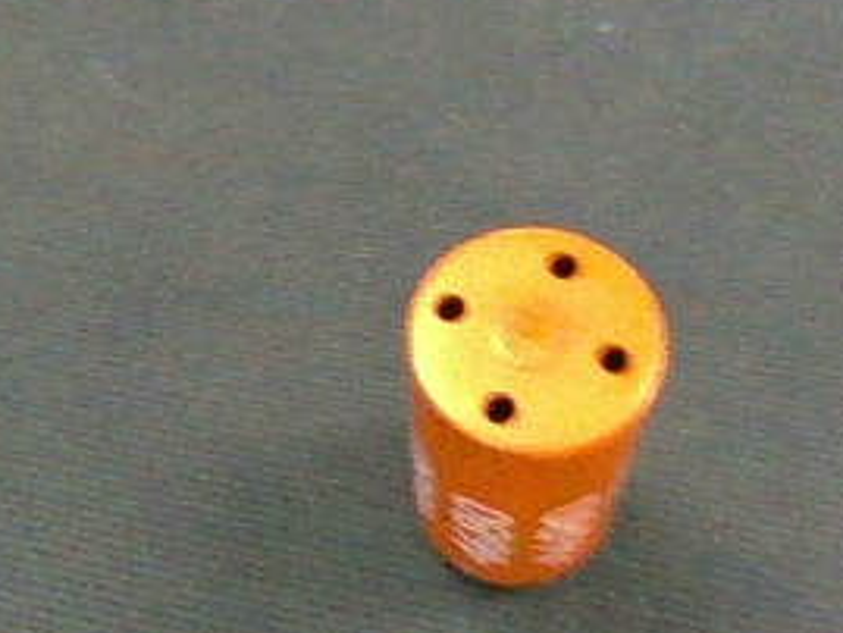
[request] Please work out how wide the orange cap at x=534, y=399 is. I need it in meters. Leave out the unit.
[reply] 0.041
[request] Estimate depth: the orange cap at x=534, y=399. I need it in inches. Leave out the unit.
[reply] 8.3
